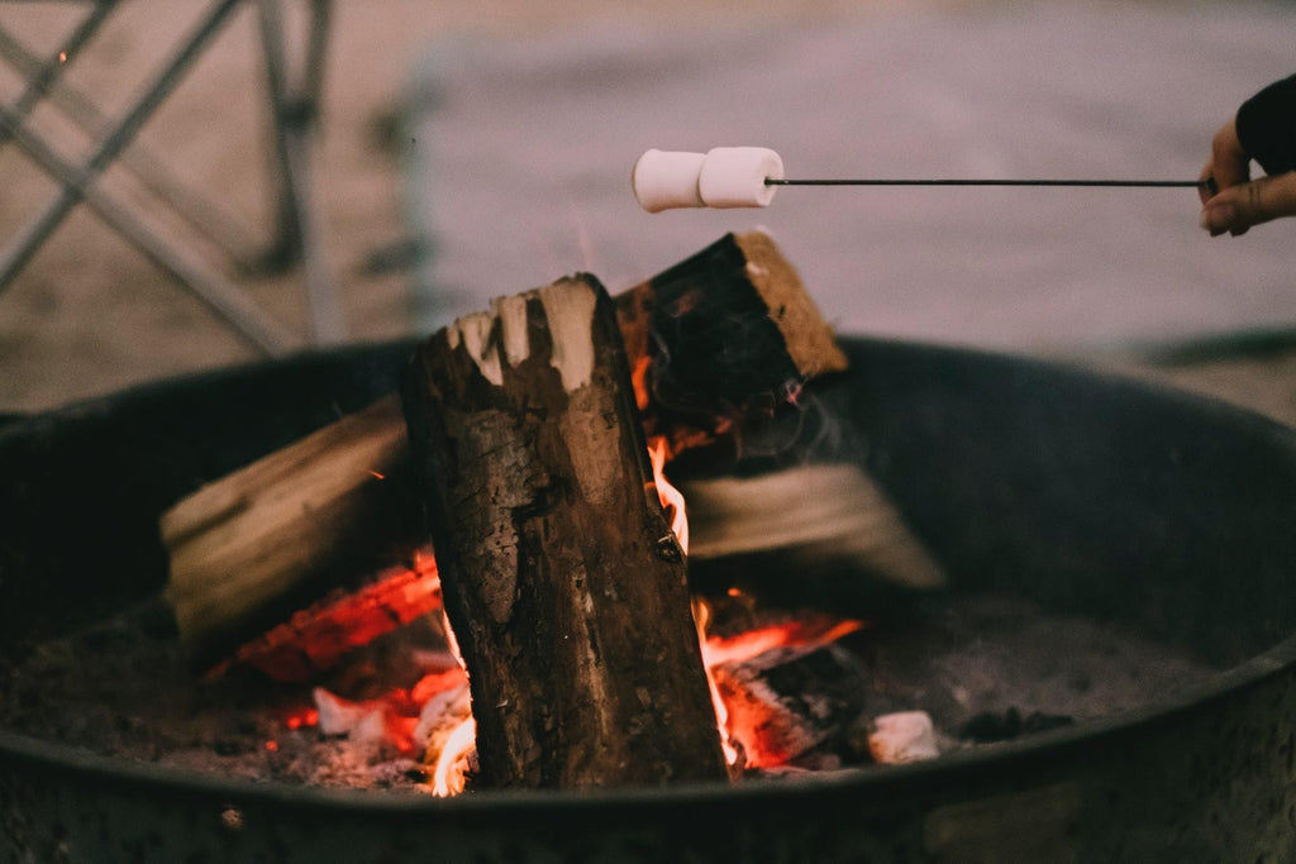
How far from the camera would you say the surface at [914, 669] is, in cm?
118.3
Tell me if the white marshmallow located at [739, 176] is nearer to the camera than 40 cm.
Nope.
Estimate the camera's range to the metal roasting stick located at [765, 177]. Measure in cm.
88.2
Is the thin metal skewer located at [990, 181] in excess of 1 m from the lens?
Nope.
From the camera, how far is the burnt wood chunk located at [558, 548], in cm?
90.7
